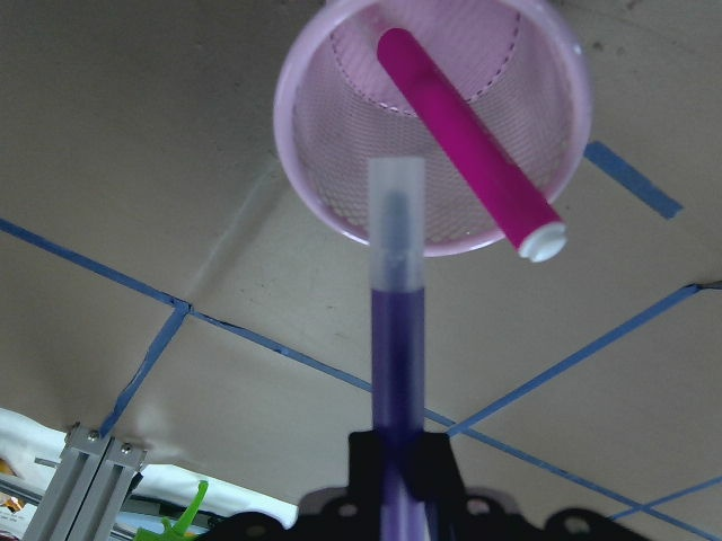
**Question:** Work out how far the pink cup @ <296, 169> is from the camera's viewpoint.
**Answer:** Around 16.3 centimeters.

**Question:** Checking: how far is the pink cup @ <296, 169> from the pink pen @ <463, 135>?
**Answer:** Best guess: 5.4 centimeters.

**Question:** The surface at <649, 309> is how far from the camera?
**Answer:** Its depth is about 32.9 centimeters.

**Question:** Is the camera closer to the surface at <18, 298> than to the pink pen @ <463, 135>? Reply YES or NO.
**Answer:** NO

**Question:** camera to the surface at <630, 28> longer than camera to the purple pen @ <397, 373>? Reply YES or NO.
**Answer:** YES

**Question:** Quick one: how much further out is the surface at <116, 461> than the surface at <161, 205>?
**Answer:** 17.5 centimeters.

